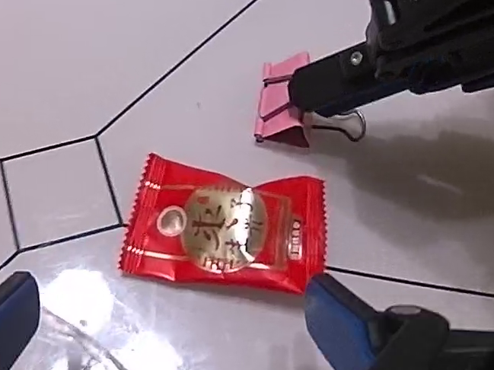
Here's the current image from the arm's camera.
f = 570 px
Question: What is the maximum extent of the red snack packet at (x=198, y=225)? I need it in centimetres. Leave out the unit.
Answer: 7.7

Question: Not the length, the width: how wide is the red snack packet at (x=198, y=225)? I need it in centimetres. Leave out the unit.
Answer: 4.1

